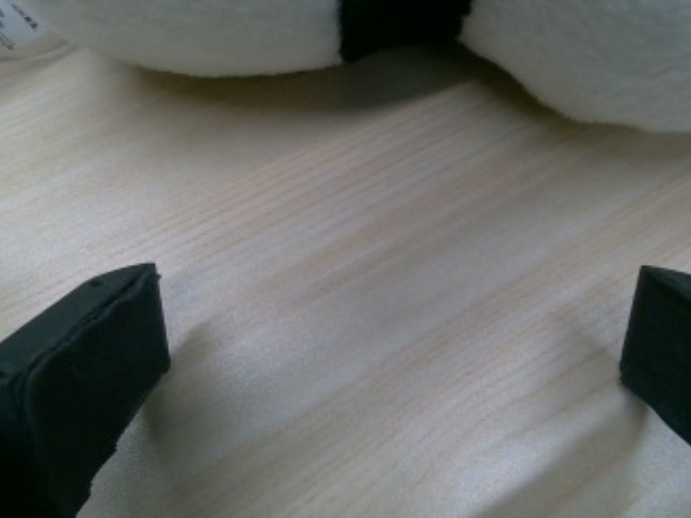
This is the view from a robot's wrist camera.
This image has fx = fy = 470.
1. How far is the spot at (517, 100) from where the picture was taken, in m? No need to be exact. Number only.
0.13
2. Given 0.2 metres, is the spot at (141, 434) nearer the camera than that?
yes
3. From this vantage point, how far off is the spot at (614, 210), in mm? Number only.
114
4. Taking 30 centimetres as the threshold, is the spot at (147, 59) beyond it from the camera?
no
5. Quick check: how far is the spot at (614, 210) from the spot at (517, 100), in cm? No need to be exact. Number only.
4
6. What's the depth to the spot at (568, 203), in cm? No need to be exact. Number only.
12
